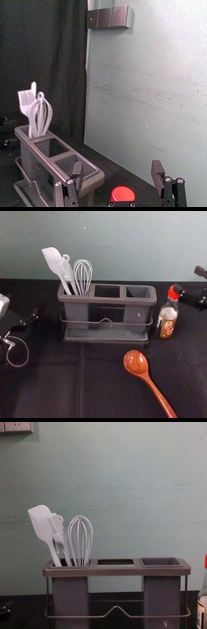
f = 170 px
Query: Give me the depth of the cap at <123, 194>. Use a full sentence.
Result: The camera's distance to the cap at <123, 194> comes out to 21.1 centimetres.
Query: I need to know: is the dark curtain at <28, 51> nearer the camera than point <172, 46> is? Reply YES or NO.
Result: NO
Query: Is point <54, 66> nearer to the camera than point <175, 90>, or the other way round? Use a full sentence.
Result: The nearer to the camera, of point <175, 90> and point <54, 66>, is point <175, 90>.
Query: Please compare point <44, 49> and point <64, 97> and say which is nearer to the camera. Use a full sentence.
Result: Between point <44, 49> and point <64, 97>, the one more in the foreground is point <44, 49>.
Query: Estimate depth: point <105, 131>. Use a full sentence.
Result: In camera coordinates, point <105, 131> has a depth of 99.6 centimetres.
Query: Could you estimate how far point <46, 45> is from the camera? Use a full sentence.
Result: The camera sees point <46, 45> at a depth of 88.1 centimetres.
